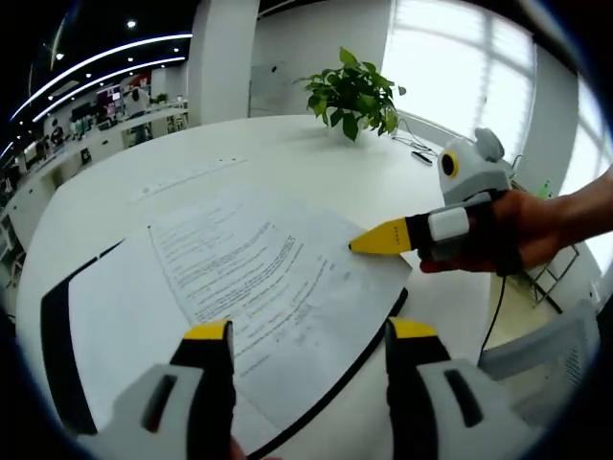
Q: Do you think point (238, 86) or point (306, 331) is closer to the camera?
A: point (306, 331)
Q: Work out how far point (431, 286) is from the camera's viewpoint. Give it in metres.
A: around 0.223m
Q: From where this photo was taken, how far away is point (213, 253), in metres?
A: around 0.215m
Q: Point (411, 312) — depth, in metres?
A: around 0.192m
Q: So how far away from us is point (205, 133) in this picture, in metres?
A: around 0.677m
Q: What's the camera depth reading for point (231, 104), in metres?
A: around 2.288m
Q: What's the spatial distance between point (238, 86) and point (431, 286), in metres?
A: around 3.062m
